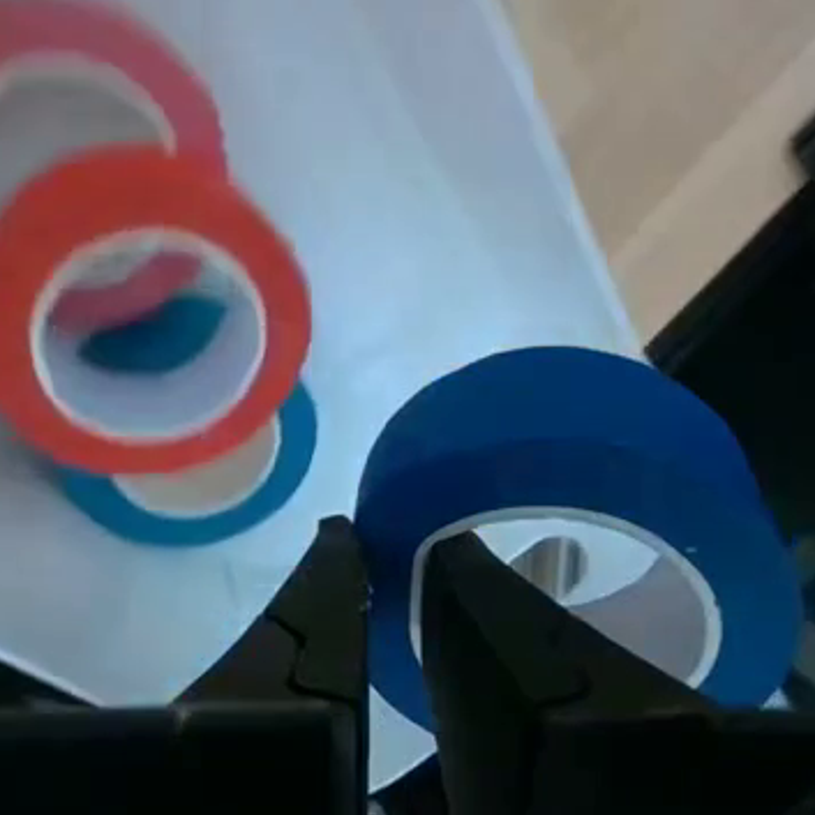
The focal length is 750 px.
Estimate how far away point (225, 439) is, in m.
0.157
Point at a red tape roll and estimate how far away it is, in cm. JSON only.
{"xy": [130, 190], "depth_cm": 12.8}
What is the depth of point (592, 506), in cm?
9.5
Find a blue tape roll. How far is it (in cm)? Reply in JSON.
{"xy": [559, 430], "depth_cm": 9.4}
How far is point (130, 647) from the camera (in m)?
0.157
